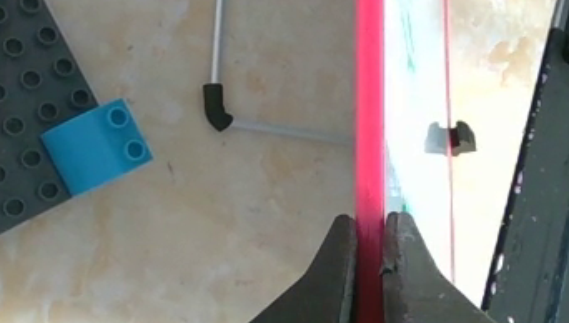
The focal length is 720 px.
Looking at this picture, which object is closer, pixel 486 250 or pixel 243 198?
pixel 243 198

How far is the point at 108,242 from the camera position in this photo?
1.172ft

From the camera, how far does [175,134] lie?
0.383 meters

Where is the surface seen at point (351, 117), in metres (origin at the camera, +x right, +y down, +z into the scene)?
(0.043, -0.027, 0.443)

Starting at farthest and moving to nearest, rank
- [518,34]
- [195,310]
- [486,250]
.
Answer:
[518,34] > [486,250] > [195,310]

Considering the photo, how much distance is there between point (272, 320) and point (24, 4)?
0.292 m

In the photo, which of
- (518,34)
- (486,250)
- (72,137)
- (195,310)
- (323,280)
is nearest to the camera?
(323,280)

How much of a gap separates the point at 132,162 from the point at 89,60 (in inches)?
2.76

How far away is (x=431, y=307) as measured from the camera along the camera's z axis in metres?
0.093

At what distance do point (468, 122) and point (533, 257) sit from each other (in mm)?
109

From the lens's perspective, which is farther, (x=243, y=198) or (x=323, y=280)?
(x=243, y=198)

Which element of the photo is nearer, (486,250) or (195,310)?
(195,310)

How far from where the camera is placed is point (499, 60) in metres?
0.524

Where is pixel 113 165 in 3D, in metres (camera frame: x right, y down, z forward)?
(-0.073, 0.001, 0.324)

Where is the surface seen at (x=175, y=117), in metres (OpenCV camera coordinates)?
(-0.055, -0.023, 0.385)

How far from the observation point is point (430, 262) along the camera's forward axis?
0.370ft

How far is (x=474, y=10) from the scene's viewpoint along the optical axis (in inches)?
20.42

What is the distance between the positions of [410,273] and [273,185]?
0.302 metres

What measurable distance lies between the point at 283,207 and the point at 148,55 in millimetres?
109

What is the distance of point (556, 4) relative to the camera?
1.875 feet

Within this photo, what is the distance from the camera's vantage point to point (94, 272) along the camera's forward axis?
1.154ft

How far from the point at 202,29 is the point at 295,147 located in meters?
0.084

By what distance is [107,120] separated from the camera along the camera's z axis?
1.062 ft
